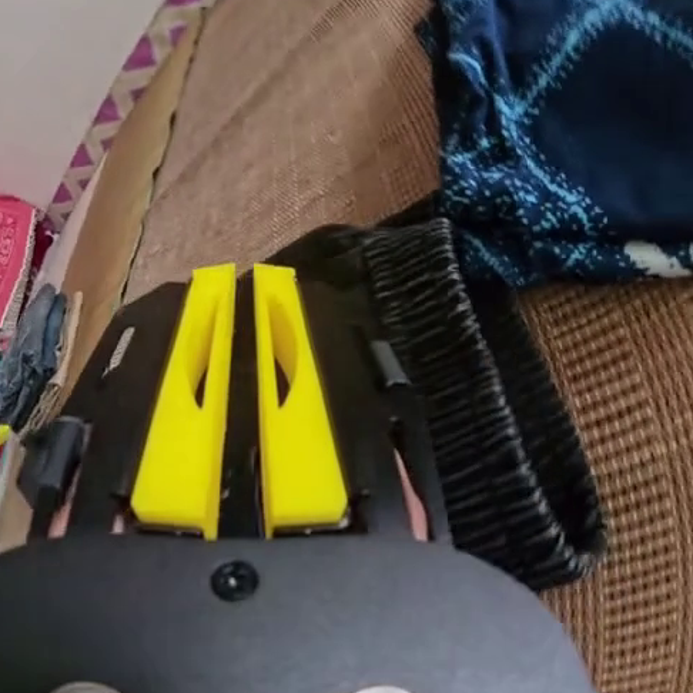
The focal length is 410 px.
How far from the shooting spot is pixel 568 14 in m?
0.193

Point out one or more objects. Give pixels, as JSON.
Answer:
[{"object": "navy patterned cloth", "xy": [672, 103]}]

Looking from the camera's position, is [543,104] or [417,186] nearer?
[543,104]

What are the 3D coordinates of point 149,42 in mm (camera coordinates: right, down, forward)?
(-905, -1475, 1461)

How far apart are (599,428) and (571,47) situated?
0.219 m

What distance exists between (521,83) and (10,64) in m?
2.586

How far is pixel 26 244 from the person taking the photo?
229.8 cm

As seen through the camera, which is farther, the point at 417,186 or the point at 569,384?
the point at 417,186

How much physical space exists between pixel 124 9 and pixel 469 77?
2.051 m

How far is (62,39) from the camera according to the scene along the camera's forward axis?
1326mm

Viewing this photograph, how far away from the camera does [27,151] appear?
1909 millimetres

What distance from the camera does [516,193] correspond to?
21.5cm

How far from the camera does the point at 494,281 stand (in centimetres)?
24.1

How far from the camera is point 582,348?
0.220m

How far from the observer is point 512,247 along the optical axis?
22.9 cm

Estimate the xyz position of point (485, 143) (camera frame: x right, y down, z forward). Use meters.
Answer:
(0.091, -0.120, 0.230)

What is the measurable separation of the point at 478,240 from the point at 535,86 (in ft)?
0.349
